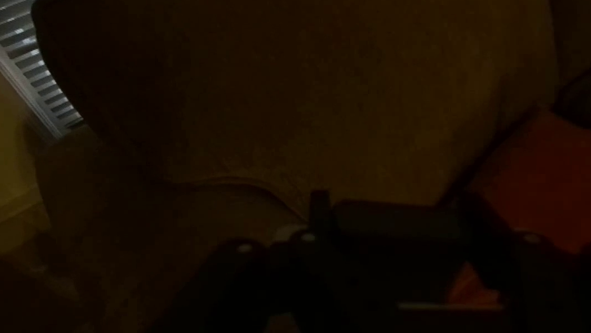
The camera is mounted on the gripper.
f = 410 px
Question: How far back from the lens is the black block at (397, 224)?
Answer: The camera is 138 millimeters from the black block at (397, 224).

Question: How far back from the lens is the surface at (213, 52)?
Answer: The camera is 418 millimeters from the surface at (213, 52).

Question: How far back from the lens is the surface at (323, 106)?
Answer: The camera is 457 millimeters from the surface at (323, 106).

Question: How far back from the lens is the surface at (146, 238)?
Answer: The camera is 437 millimeters from the surface at (146, 238).

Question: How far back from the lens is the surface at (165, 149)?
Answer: The camera is 429 millimeters from the surface at (165, 149).

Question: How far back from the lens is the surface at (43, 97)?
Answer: The camera is 726 millimeters from the surface at (43, 97).

